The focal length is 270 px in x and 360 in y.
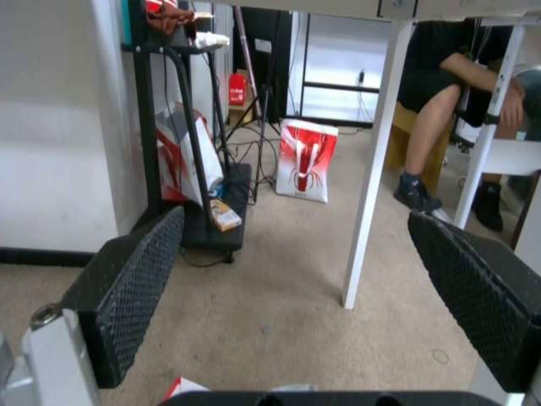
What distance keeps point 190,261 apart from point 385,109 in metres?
0.793

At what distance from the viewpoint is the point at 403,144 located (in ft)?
6.677

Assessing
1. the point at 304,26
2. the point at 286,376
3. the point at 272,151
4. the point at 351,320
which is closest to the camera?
the point at 286,376

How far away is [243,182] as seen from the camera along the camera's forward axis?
56.54 inches

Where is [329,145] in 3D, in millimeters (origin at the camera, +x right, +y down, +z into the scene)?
(302, -236, 1438)

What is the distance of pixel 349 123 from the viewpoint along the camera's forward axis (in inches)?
115.06

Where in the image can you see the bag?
(183, 388)

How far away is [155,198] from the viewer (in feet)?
3.428

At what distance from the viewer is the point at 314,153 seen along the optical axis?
1.456 m

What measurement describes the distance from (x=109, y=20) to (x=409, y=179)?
1540 mm

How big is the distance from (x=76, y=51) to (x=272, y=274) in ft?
2.688

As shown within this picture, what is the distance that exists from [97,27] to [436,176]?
1887 mm

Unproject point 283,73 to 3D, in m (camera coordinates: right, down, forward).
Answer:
(0.112, -0.969, 2.672)

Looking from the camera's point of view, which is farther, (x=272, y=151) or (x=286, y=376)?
(x=272, y=151)

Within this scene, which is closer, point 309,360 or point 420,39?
point 309,360

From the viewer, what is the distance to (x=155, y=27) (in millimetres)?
886

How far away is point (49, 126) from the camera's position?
0.822 metres

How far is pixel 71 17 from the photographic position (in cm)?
72.8
